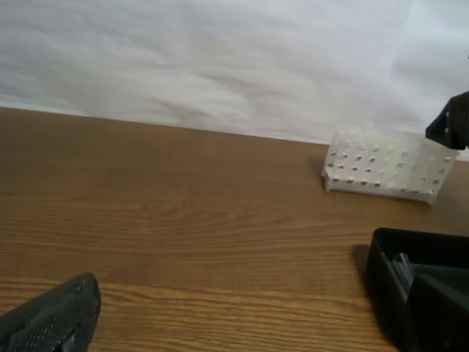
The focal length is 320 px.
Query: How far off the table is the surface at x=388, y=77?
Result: about 15.0 cm
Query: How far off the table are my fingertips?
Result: about 17.4 cm
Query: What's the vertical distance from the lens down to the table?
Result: about 25.3 cm
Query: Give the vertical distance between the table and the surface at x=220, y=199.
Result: about 0.0 cm
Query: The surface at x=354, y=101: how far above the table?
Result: about 9.6 cm
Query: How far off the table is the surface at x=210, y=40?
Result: about 16.8 cm
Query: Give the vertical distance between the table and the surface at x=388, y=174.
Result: about 4.0 cm
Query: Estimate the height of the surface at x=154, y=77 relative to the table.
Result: about 9.2 cm
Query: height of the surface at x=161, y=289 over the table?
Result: about 0.0 cm
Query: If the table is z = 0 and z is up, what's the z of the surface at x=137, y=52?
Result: about 13.1 cm
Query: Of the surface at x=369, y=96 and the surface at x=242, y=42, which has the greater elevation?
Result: the surface at x=242, y=42
